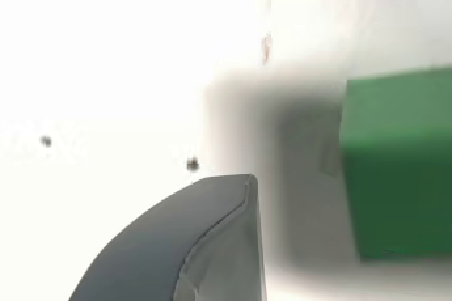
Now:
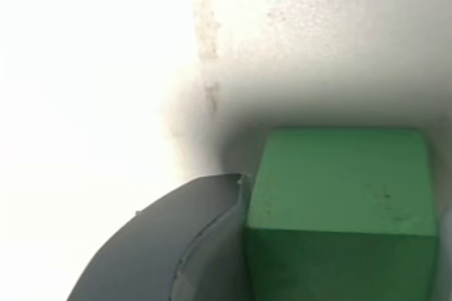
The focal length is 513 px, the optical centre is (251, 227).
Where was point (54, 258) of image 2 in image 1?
[105, 213]
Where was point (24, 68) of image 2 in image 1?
[102, 22]
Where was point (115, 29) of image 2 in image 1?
out of view
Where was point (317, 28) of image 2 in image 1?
out of view
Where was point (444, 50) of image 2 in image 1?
out of view
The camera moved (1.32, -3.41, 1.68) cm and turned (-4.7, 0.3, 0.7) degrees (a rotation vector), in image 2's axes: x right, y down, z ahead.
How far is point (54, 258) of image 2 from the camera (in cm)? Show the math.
In image 1: (105, 213)
Lens distortion: small
Corrected for the turn = (105, 213) rotated by (4.7, -0.3, -0.7) degrees = (101, 172)
Parallax in y = 172 - 258 = -86 px
Pixels from centre = 172 - 227 = -55 px
Depth = (focal length · move down - pixels from centre · move ahead) / parallax = (513 · (-3.41) - (-55) · 1.68) / (-86) = (-1749.33 - (-92.4)) / (-86) = -1656.93 / (-86) = 19.3 cm
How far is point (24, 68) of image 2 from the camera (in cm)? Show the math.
In image 1: (102, 22)
Lens distortion: small
Corrected for the turn = (102, 22) rotated by (4.7, -0.3, -0.7) degrees = (91, -27)
Parallax in y = -27 - 68 = -95 px
Pixels from centre = -27 - 227 = -254 px
Depth = (focal length · move down - pixels from centre · move ahead) / parallax = (513 · (-3.41) - (-254) · 1.68) / (-95) = (-1749.33 - (-426.72)) / (-95) = -1322.61 / (-95) = 13.9 cm
